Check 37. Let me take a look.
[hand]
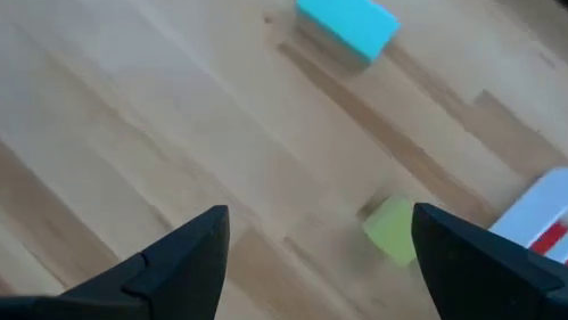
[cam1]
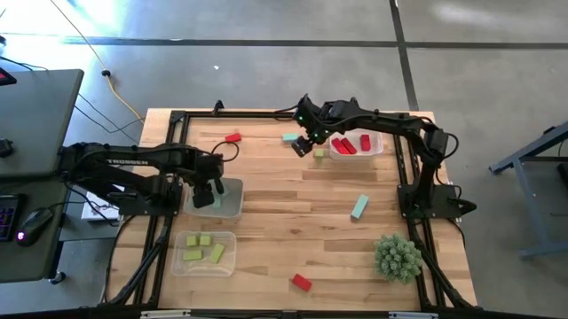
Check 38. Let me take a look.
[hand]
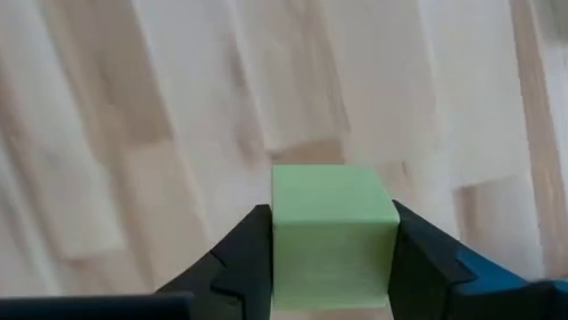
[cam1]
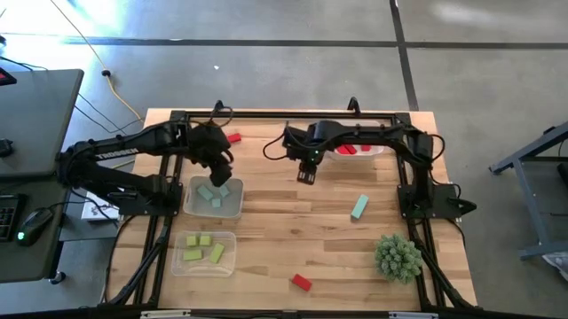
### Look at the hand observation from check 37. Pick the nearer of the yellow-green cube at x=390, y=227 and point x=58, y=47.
the yellow-green cube at x=390, y=227

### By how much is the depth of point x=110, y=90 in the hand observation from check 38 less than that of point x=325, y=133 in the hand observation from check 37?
2.2 inches

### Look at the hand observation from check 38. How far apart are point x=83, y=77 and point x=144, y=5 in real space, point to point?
1.9 inches

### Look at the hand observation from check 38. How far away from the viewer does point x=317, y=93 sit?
7.4 inches

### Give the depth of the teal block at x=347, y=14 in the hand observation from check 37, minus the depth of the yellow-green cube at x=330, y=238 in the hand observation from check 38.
5.4 inches

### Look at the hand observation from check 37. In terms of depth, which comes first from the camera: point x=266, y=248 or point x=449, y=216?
point x=449, y=216

